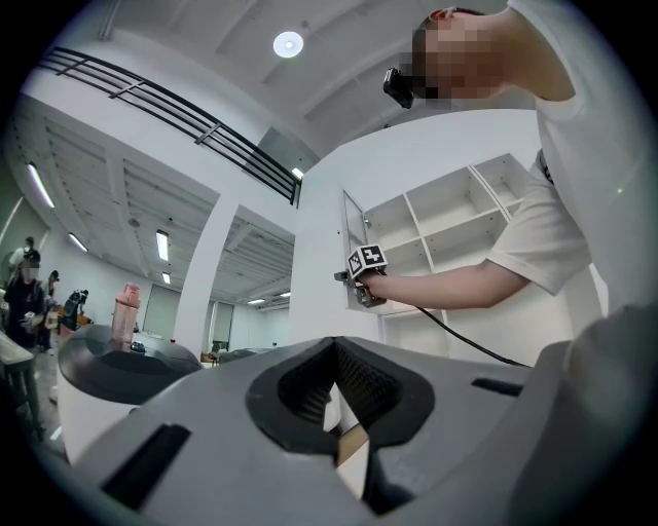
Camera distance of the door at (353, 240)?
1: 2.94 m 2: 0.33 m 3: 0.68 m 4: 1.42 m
3
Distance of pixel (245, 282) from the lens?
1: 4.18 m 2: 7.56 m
1
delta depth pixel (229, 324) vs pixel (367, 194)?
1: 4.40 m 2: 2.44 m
1
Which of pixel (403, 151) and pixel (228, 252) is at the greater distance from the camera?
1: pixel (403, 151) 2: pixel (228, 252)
2
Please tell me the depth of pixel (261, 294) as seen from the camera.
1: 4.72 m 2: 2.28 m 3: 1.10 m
1
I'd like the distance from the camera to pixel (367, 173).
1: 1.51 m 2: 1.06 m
1
